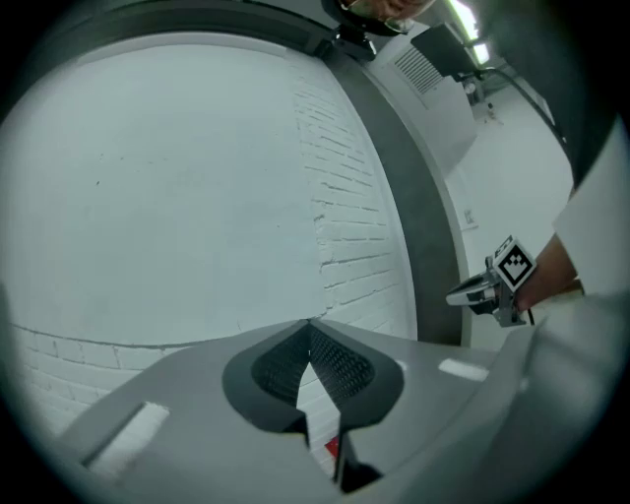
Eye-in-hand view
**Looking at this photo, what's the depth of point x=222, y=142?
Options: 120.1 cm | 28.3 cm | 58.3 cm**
28.3 cm

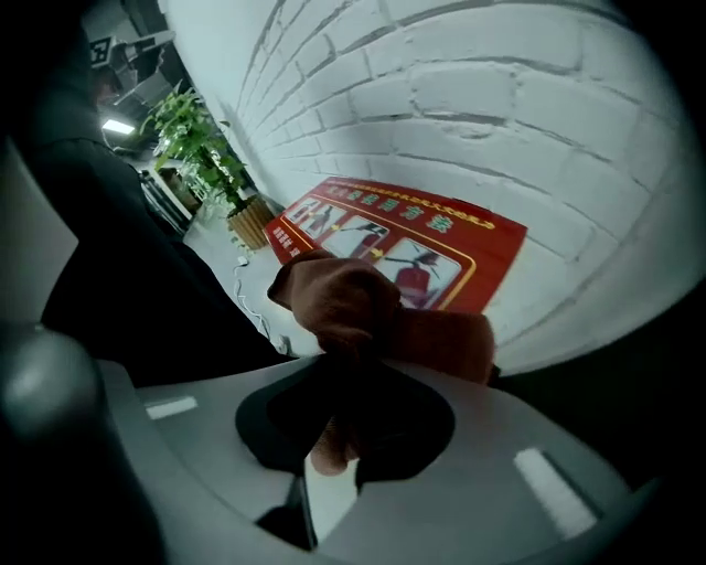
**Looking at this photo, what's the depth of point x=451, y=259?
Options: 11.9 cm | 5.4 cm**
11.9 cm

